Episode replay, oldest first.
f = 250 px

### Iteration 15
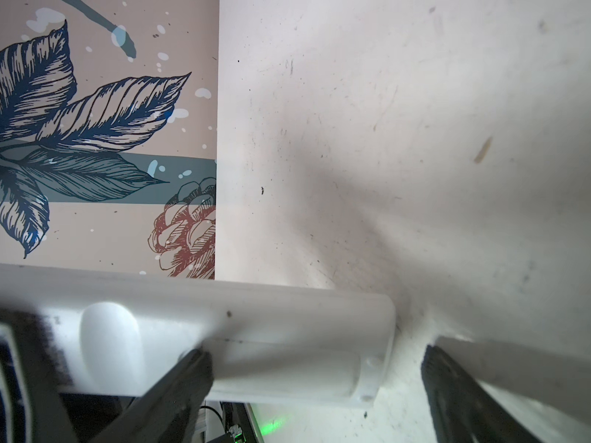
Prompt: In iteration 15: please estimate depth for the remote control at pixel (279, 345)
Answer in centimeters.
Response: 9.7 centimeters.


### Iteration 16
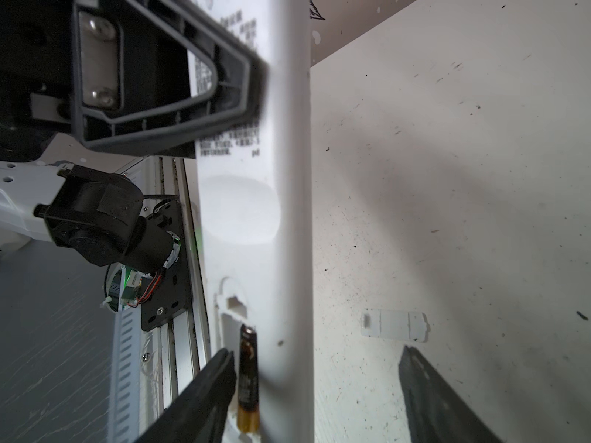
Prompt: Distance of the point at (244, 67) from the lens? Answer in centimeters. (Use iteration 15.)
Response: 29.4 centimeters.


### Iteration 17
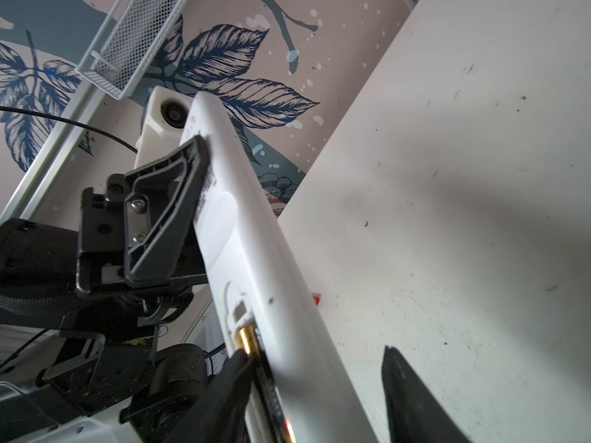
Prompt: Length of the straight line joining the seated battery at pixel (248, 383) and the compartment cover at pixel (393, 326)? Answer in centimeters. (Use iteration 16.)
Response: 18.6 centimeters.


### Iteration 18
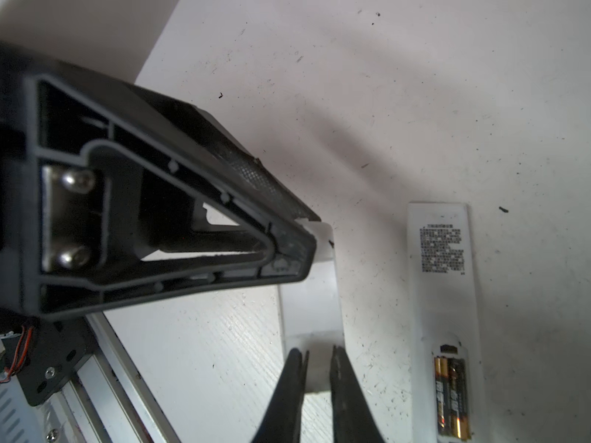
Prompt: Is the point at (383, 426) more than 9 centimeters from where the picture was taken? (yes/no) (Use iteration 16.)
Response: Yes.

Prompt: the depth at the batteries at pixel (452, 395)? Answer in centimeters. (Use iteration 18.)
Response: 16.7 centimeters.

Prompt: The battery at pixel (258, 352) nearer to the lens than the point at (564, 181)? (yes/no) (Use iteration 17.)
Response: Yes.

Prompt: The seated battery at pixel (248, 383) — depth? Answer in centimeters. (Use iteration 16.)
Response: 9.4 centimeters.

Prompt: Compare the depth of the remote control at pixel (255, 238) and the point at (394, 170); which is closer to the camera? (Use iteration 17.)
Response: The remote control at pixel (255, 238).

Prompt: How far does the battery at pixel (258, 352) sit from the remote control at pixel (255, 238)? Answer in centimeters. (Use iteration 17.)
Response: 3.9 centimeters.

